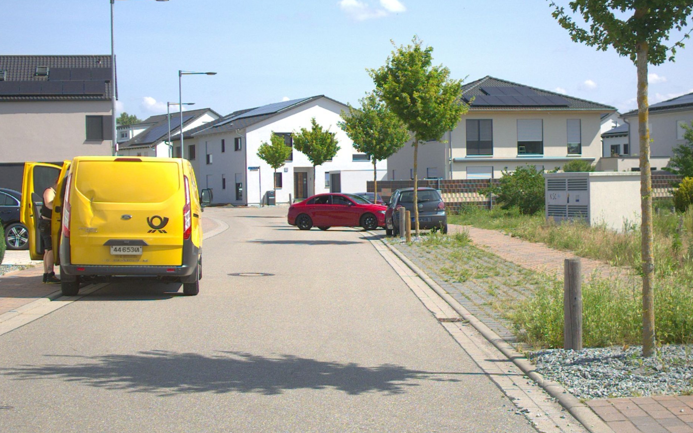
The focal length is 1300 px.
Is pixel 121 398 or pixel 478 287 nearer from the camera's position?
pixel 121 398

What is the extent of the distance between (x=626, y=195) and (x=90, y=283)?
23.5 metres

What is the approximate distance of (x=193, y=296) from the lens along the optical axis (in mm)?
18705

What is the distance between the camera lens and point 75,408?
9.17m

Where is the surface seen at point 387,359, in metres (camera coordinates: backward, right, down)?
(-12.15, 0.38, 1.33)

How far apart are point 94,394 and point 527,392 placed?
11.0 feet

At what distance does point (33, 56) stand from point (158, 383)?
67513 mm

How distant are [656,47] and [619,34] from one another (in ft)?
1.20

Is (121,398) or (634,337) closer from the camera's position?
(121,398)

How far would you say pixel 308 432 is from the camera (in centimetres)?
840

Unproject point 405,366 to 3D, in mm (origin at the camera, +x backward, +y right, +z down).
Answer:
(-11487, 521, 1322)

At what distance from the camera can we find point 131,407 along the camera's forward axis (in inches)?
366

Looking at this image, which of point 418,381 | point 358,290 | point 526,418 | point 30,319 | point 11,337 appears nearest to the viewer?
point 526,418

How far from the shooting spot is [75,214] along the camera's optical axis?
19.3m

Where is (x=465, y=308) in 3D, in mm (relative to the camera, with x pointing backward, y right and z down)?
(-17169, 1573, 1204)

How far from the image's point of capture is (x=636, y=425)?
28.1 feet

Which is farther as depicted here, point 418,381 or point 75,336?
point 75,336

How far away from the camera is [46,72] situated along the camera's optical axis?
240 feet

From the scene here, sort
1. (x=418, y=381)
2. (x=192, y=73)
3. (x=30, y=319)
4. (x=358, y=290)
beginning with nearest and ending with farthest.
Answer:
(x=418, y=381) < (x=30, y=319) < (x=358, y=290) < (x=192, y=73)

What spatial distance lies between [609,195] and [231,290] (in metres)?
21.4

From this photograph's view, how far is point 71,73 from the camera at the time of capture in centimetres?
7302

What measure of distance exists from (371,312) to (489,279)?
5.24 m

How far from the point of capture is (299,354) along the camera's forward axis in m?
12.4
